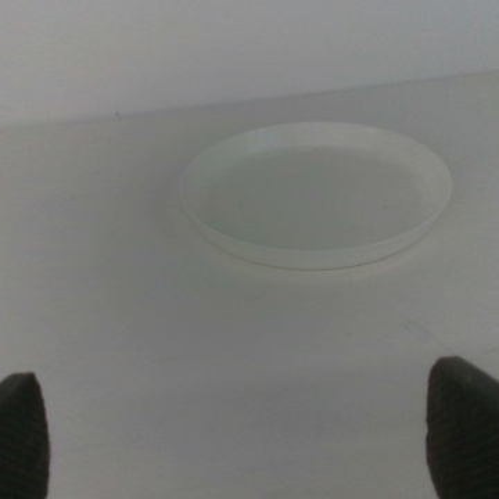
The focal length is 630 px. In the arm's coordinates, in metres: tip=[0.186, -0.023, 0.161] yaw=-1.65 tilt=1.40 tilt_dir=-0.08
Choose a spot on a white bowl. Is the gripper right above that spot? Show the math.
White bowl: at (316, 193)
Where the gripper would land: below the image
Gap right in the image ≈ 0.060 m
Gap up in the image ≈ 0.321 m
Image right, in the arm's axes = (cos(yaw), sin(yaw)) = (cos(-1.65), sin(-1.65)) = (-0.079, -0.997)
Image up, in the arm's axes = (-sin(yaw), cos(yaw)) = (0.997, -0.079)
Move = gap right · image right + gap up · image up = 0.060 · (-0.079, -0.997) + 0.321 · (0.997, -0.079) = (0.315, -0.085) m
Goal = tip + move = (0.186, -0.023) + (0.315, -0.085) = (0.501, -0.108) m
Distance to move = √(0.315² + (-0.085)²) = 0.326 m
Lined up (within 0.02 m)? 0.326 ≥ 0.02, so no
